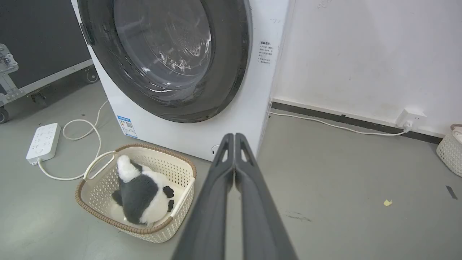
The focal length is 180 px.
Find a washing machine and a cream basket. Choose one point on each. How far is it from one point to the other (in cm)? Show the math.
Washing machine: at (185, 52), depth ≈ 51.6 cm
Cream basket: at (166, 161), depth ≈ 60.8 cm
Gap in the image plane ≈ 34.7 cm
Depth gap = 60.8 − 51.6 = 9.2 cm
Total distance = √(gap in the image plane² + depth gap²) = √(34.7² + 9.2²) = 35.9 cm
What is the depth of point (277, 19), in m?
0.35
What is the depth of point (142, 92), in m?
0.56
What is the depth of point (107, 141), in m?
0.82
